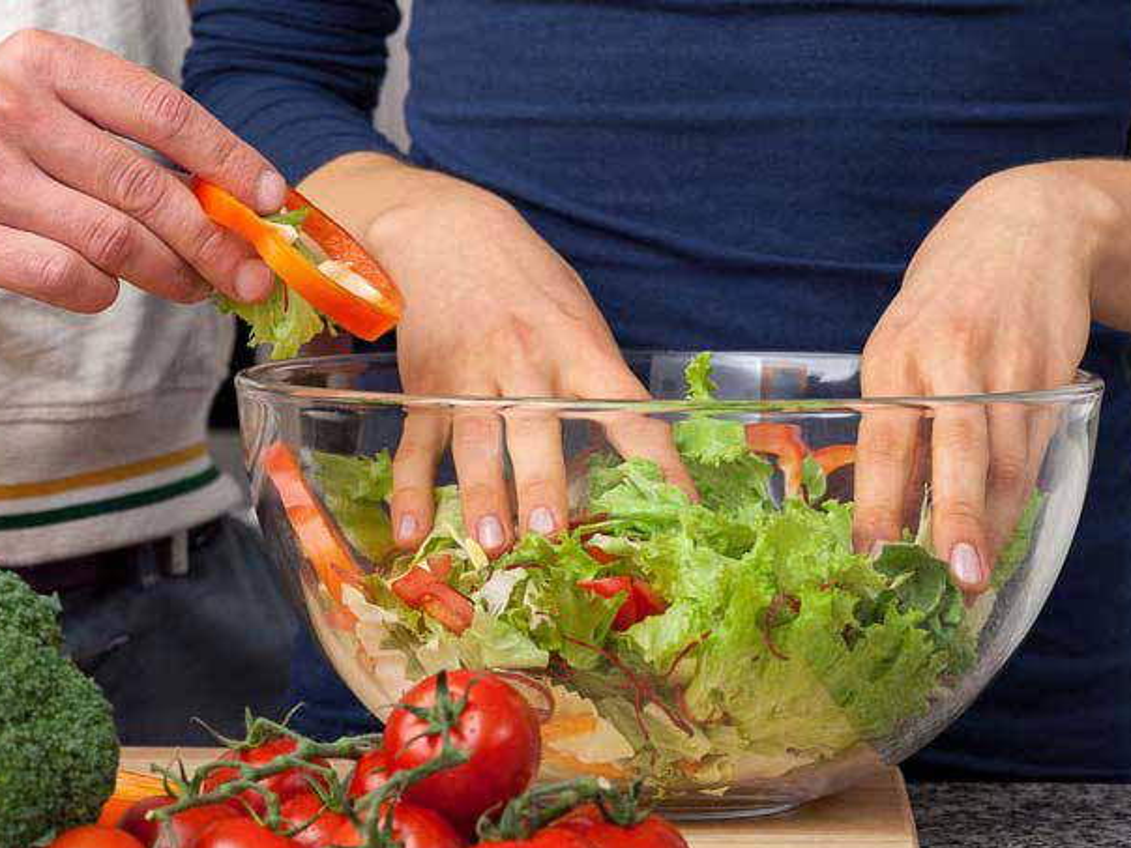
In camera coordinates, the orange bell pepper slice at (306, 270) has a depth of 939 millimeters.
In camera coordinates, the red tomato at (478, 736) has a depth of 821 millimeters.
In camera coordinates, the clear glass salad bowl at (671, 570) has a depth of 884 millimeters.
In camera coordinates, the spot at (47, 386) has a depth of 1257 millimeters.
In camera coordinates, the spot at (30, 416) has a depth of 1253 millimeters.
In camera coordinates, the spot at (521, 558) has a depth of 891 millimeters.
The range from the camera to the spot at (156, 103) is 952 millimeters.
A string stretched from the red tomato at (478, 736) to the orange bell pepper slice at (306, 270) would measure 196 millimeters.
